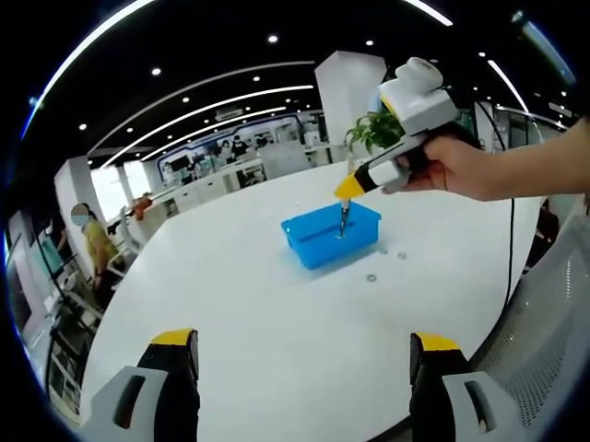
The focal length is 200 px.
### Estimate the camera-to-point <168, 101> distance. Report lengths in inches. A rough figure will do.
94 in

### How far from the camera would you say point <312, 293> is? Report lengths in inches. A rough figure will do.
11 in

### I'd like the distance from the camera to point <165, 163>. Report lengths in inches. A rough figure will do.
168 in

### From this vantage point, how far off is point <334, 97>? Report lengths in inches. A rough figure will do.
107 in

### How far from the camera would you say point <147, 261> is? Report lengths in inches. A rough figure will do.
20 in

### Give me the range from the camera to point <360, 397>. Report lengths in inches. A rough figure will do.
5 in

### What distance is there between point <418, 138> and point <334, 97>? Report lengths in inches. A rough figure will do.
139 in

